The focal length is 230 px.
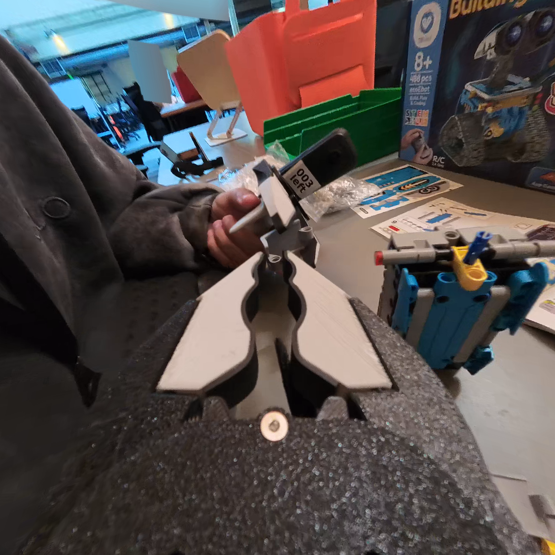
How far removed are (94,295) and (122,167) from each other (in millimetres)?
177

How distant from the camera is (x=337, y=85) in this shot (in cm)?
58.9

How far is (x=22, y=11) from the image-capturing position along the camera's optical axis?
381.9cm

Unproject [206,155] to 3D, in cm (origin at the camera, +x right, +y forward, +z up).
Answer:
(-26.2, 86.0, 45.0)

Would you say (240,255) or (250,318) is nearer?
(250,318)

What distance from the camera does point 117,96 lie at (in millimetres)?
4541

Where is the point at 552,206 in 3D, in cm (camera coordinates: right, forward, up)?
(33.8, 28.6, 8.7)

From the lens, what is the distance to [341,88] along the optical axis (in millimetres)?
596

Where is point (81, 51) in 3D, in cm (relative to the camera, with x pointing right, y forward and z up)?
(-359.6, 426.3, 414.1)

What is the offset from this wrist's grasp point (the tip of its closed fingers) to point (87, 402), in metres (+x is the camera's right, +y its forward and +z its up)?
(-0.163, 0.049, -0.123)

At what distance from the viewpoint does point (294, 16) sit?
0.481 m

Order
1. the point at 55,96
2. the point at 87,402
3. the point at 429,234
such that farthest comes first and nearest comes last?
the point at 55,96
the point at 87,402
the point at 429,234

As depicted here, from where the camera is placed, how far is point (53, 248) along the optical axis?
223 millimetres

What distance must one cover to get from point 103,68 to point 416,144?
6434 millimetres

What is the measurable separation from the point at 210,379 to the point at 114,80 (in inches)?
258.48

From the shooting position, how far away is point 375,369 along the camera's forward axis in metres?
0.068

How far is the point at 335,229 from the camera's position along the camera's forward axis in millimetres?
346

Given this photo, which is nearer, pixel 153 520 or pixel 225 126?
pixel 153 520

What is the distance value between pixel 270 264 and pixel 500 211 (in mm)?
339

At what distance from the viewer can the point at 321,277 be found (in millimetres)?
107

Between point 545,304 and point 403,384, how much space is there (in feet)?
0.734

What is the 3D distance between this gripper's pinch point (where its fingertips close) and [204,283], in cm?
19.3

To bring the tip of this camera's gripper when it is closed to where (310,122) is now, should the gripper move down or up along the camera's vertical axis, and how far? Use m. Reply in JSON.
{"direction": "up", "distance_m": 0.378}

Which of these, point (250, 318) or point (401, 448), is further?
point (250, 318)

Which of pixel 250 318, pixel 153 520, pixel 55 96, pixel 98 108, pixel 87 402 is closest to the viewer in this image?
pixel 153 520

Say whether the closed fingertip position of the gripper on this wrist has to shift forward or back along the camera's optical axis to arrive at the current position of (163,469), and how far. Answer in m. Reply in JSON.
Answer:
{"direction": "back", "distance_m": 0.107}

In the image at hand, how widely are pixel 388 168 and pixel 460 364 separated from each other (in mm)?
423
